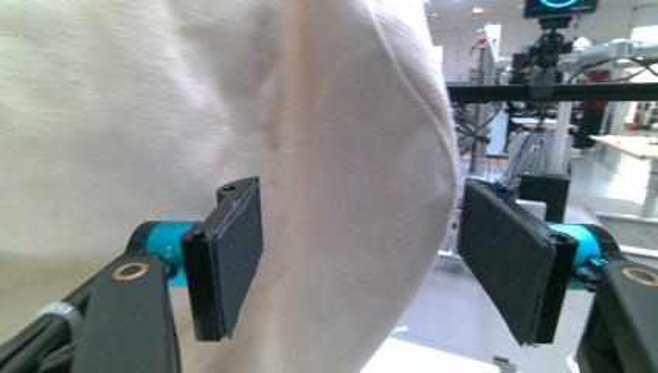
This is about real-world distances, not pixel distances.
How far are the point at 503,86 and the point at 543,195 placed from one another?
235.8 centimetres

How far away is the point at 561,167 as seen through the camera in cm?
279.1

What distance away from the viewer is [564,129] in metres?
2.687

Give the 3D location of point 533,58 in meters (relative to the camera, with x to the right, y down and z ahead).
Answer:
(0.485, -0.299, 0.786)

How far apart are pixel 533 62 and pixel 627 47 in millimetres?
1860

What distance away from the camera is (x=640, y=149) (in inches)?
91.22

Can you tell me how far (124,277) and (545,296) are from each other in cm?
8.6

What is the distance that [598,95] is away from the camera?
2.581ft

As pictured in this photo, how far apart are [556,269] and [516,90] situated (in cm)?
92.0

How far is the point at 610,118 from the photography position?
401.0cm

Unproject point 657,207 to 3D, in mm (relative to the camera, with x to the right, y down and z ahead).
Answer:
(3073, 209, 3115)

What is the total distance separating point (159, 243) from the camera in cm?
7.6

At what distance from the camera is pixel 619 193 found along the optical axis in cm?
372.3

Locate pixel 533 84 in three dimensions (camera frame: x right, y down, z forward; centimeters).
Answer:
(50.4, -24.6, 81.8)

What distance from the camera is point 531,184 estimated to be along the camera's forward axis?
2.803m

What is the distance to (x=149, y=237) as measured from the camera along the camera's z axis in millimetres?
77
